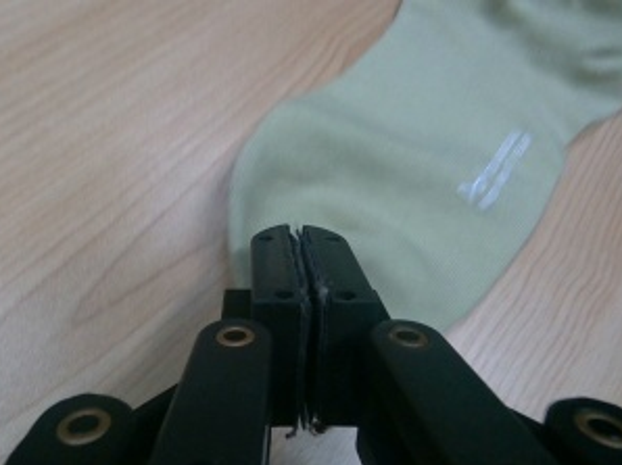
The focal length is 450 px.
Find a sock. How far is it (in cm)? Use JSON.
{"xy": [408, 159], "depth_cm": 12.6}
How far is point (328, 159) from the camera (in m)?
0.122
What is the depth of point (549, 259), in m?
0.134
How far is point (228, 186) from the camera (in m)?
0.122
